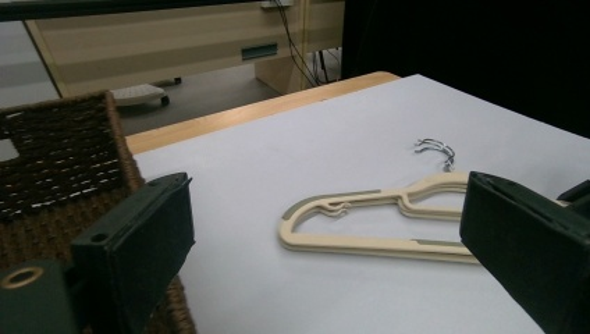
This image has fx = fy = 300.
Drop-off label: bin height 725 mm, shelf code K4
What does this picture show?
A robot gripper's view of a white-covered table with a cream clothes hanger on it, a brown woven basket at the left, and office furniture in the background.
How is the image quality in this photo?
Slightly soft and grainy
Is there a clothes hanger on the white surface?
Yes, a cream-colored hanger is lying on it.
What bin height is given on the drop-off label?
725 mm
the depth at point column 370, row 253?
29.8 centimetres
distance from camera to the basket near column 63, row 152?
31.5 centimetres
